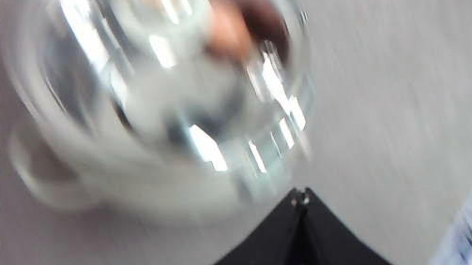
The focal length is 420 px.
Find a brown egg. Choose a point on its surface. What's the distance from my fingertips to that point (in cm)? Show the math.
Where the fingertips would meet: at (300, 202), depth ~ 13.3 cm
Brown egg: at (230, 34), depth ~ 44.4 cm
Forward = object depth - fingertip depth = 44.4 - 13.3 = 31.1 cm
Right of the fingertips ~ -7.3 cm
Down from the fingertips ~ -11.3 cm
Distance = sqrt(forward**2 + right**2 + down**2) = sqrt(31.1**2 + (-7.3)**2 + (-11.3)**2) = 33.9 cm
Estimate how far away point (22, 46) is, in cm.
33.2
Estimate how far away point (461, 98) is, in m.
0.543
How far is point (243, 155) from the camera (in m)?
0.337
